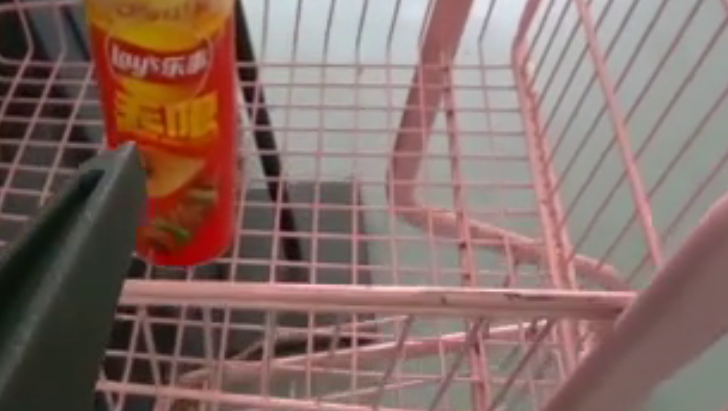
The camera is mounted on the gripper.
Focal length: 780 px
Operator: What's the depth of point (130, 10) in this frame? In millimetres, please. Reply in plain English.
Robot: Estimated at 328 mm.
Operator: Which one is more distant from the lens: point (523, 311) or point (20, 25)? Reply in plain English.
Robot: That's point (20, 25).
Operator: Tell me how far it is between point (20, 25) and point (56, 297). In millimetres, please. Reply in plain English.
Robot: About 573 mm apart.
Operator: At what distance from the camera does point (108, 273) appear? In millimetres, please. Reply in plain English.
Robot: 114 mm, roughly.
